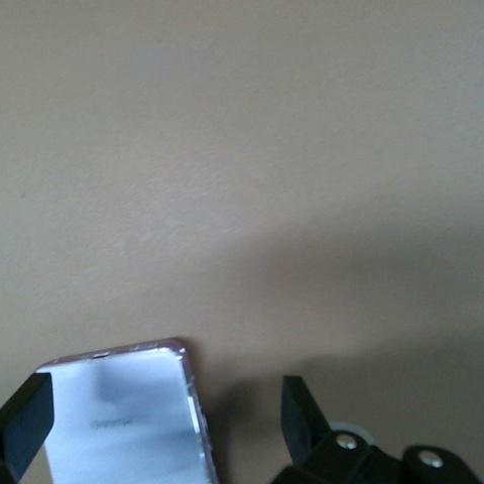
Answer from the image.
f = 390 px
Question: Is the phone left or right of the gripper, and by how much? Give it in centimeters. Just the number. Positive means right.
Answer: -1.8

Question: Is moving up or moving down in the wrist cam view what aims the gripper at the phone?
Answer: down

